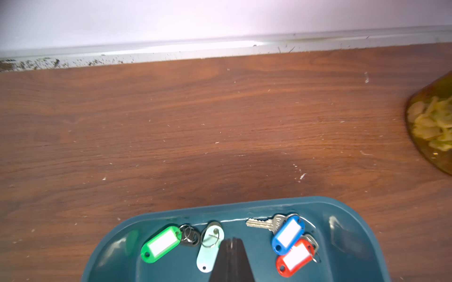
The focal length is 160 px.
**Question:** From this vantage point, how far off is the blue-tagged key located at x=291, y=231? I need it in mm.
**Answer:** It's roughly 183 millimetres from the lens.

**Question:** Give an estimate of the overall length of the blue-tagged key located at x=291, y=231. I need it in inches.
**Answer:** About 1.8 inches.

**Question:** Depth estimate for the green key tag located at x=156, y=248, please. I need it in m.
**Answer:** The camera is 0.175 metres from the green key tag located at x=156, y=248.

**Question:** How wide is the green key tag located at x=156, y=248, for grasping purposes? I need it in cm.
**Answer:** 2.2 centimetres, roughly.

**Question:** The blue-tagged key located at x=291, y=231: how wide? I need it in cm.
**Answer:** Close to 2.2 centimetres.

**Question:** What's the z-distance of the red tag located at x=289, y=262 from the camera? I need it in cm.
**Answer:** The camera is 17.7 centimetres from the red tag located at x=289, y=262.

